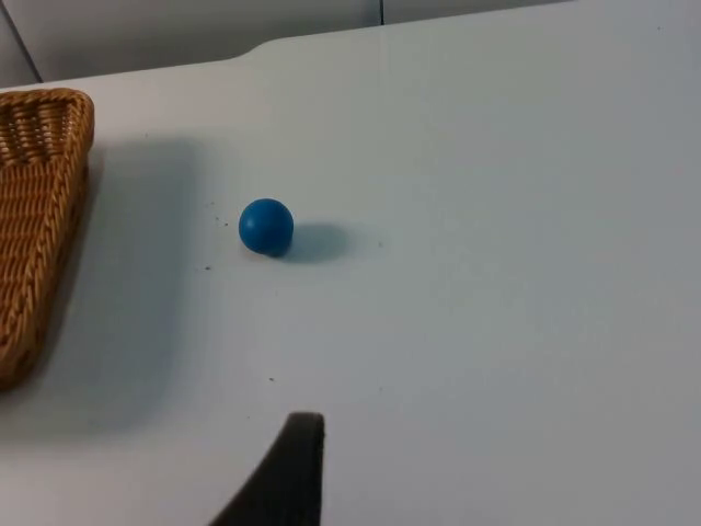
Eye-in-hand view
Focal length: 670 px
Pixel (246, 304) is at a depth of 48 centimetres.
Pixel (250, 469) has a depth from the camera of 40 centimetres.
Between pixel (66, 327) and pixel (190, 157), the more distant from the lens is pixel (190, 157).
